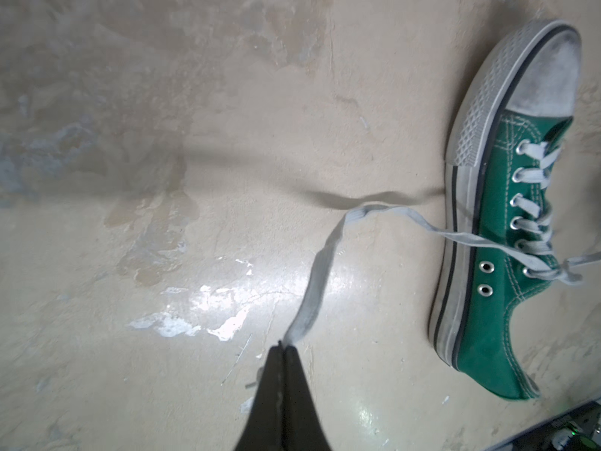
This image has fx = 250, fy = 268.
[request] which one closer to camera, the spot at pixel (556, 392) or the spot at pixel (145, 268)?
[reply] the spot at pixel (145, 268)
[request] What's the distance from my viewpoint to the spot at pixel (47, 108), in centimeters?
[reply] approx. 11.0 centimeters
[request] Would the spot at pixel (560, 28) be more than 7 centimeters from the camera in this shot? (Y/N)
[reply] Y
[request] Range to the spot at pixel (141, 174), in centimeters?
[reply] approx. 13.2 centimeters
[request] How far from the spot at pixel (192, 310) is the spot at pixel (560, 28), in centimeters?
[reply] approx. 28.2 centimeters
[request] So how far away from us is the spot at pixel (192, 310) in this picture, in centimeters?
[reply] approx. 16.2 centimeters
